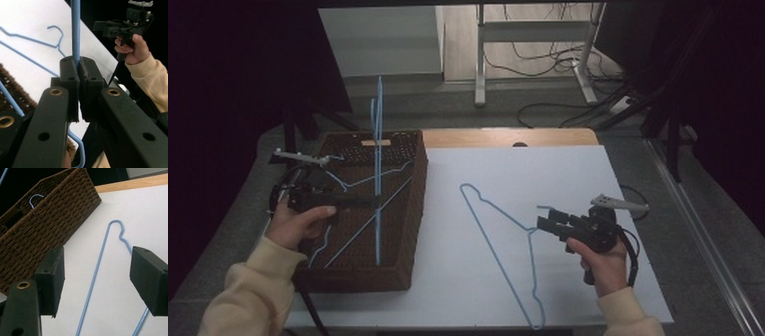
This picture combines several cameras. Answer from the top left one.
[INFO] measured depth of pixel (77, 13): 10.5 cm.
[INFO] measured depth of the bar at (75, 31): 10.9 cm.
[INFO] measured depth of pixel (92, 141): 41.1 cm.
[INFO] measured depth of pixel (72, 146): 19.7 cm.
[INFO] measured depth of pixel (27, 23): 42.2 cm.
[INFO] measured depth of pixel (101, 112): 8.7 cm.
